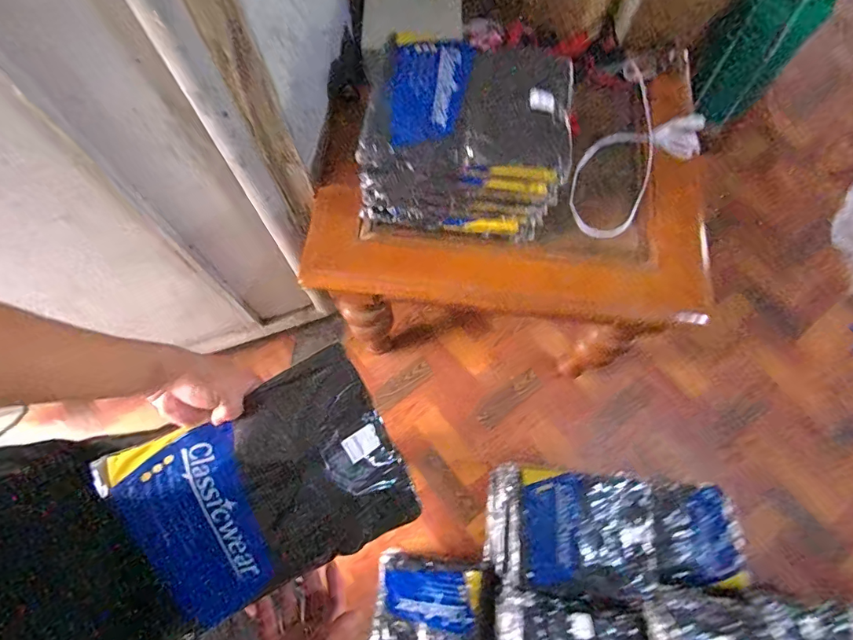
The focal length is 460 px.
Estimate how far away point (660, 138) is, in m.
0.797
